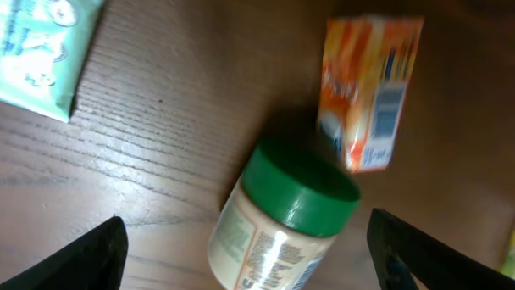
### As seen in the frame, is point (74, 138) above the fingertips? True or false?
True.

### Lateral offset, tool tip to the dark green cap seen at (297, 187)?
From here, 1.1 inches to the right.

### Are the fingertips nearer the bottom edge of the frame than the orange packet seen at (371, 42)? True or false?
True.

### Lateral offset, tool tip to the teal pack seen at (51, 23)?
From here, 3.4 inches to the left.

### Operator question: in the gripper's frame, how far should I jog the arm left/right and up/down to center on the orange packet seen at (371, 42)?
It's 2.2 inches to the right and 2.3 inches up in the gripper's frame.

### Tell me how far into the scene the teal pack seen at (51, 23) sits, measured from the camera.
Its depth is about 4.8 inches.

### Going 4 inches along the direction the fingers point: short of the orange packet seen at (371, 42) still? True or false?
False.

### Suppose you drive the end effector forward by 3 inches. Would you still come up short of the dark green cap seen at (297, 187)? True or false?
False.

